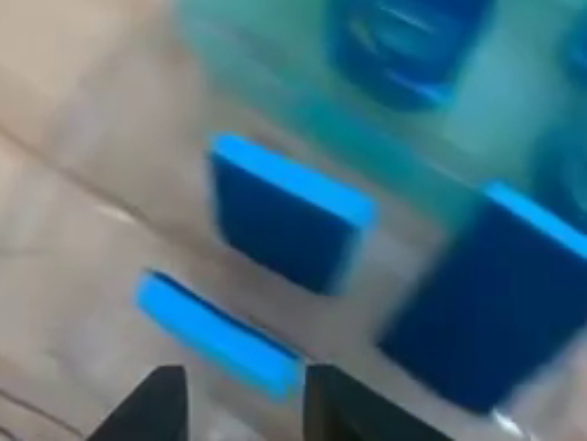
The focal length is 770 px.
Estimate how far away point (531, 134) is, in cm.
38.8
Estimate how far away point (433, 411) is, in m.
0.366
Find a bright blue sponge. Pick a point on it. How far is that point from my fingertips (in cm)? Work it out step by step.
Where the fingertips would meet: pixel (263, 407), depth: about 10.9 cm
Bright blue sponge: pixel (294, 219), depth: about 30.8 cm
Ahead = object depth - fingertip depth = 30.8 - 10.9 = 19.9 cm
Right of the fingertips: about 3.2 cm
Down from the fingertips: about -4.2 cm
Straight-line distance = sqrt(ahead^2 + right^2 + down^2) = sqrt(19.9^2 + 3.2^2 + (-4.2)^2) = 20.6 cm
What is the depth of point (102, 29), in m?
0.431
